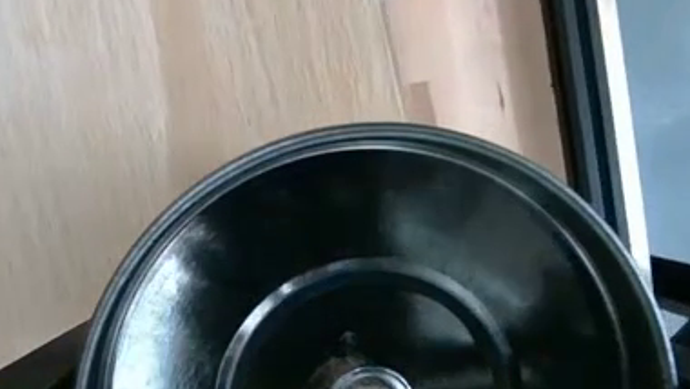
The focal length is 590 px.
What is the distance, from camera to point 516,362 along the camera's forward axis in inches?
3.13

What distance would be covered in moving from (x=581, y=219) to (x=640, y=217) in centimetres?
30.1

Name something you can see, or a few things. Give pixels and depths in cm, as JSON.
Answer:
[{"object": "knobbed lid", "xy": [373, 375], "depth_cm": 7.4}]

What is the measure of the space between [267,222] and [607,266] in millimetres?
44

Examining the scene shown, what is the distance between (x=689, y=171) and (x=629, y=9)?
0.36 m

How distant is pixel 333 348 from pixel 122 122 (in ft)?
0.34

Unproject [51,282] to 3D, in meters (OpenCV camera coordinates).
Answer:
(-0.080, 0.024, 0.153)

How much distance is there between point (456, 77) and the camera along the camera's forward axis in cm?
32.4

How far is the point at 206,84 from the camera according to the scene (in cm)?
15.9

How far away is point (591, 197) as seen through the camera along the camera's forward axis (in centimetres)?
33.3

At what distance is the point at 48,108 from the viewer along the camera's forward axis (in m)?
0.15

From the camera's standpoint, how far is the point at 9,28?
0.488ft

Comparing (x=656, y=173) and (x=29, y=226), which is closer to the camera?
(x=29, y=226)

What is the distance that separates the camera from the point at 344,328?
77 millimetres

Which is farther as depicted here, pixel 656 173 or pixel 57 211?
pixel 656 173

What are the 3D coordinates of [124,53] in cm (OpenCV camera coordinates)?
(-5.9, -3.7, 15.5)

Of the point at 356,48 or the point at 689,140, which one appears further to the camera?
the point at 689,140

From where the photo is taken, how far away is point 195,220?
0.07 metres
